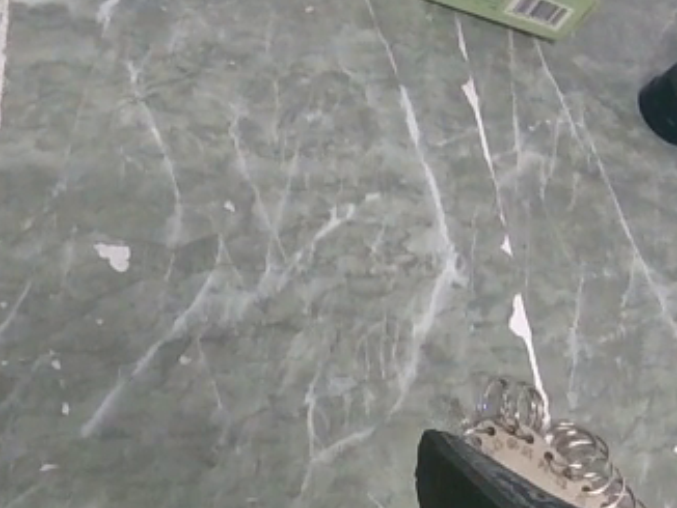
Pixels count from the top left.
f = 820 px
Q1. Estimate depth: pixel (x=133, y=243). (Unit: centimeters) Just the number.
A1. 29.8

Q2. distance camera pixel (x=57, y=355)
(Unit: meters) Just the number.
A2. 0.265

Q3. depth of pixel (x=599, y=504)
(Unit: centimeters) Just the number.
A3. 33.7

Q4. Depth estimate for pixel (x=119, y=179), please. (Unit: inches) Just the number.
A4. 12.1

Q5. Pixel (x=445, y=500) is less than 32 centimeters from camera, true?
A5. yes

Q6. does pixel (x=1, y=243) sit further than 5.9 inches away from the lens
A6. yes

